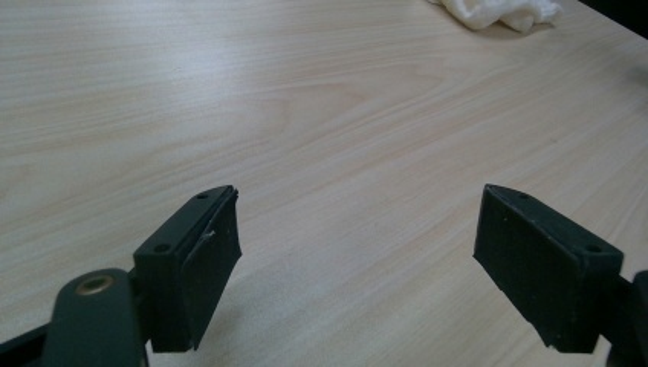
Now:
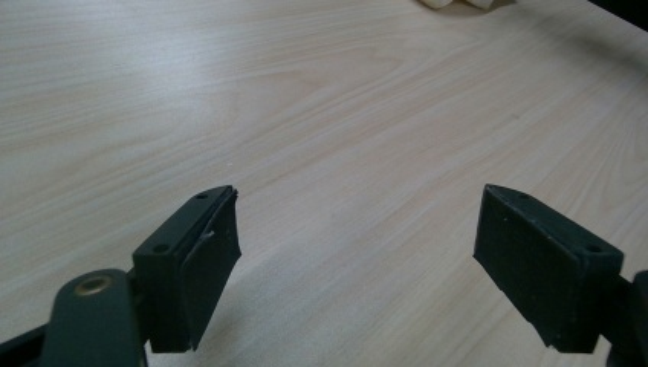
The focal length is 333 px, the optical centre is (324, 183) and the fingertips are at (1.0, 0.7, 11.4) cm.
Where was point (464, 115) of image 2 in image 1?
[502, 136]
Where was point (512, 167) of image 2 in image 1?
[550, 190]
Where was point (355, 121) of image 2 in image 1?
[396, 135]
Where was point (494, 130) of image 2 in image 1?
[532, 153]
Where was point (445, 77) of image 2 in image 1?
[484, 97]
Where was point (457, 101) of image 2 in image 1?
[496, 122]
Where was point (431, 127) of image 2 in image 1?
[470, 146]
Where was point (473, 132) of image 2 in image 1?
[510, 153]
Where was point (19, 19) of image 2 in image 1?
[85, 23]
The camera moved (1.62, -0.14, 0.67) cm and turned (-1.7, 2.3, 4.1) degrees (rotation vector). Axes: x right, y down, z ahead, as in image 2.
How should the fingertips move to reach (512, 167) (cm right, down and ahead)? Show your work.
In image 1: (550, 190)
Lens distortion: small
Corrected for the turn = (550, 190) rotated by (1.7, -2.3, -4.1) degrees = (531, 165)
Shift in x = 531 − 512 = 19 px
Pixels from centre = 531 − 324 = 207 px
Depth = (focal length × move right − pixels from centre × move ahead) / shift = (333 × 1.62 − 207 × 0.67) / 19 = (539.46 − 138.69) / 19 = 400.77 / 19 = 21.1 cm
Right of the camera = (x − centre x) × depth / focal length = (512 − 324) × 21.1 / 333 = 11.9 cm
Down from the camera = (y − centre y) × depth / focal length = (167 − 183) × 21.1 / 333 = -1.0 cm
From the fingertips = (right, down, depth) − fingertips = (11.9, -1.0, 21.1) − (1.0, 0.7, 11.4) = (10.9, -1.7, 9.7) cm
Is that point where the fingertips would close? no
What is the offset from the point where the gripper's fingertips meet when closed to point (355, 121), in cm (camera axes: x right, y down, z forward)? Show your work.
In image 1: (396, 135)
Lens distortion: small
Corrected for the turn = (396, 135) rotated by (1.7, -2.3, -4.1) degrees = (379, 121)
Shift in x = 379 − 355 = 24 px
Pixels from centre = 379 − 324 = 55 px
Depth = (focal length × move right − pixels from centre × move ahead) / shift = (333 × 1.62 − 55 × 0.67) / 24 = (539.46 − 36.85) / 24 = 502.61 / 24 = 20.9 cm
Right of the camera = (x − centre x) × depth / focal length = (355 − 324) × 20.9 / 333 = 1.9 cm
Down from the camera = (y − centre y) × depth / focal length = (121 − 183) × 20.9 / 333 = -3.9 cm
From the fingertips = (right, down, depth) − fingertips = (1.9, -3.9, 20.9) − (1.0, 0.7, 11.4) = (0.9, -4.6, 9.5) cm
Is that point where the fingertips would close? no
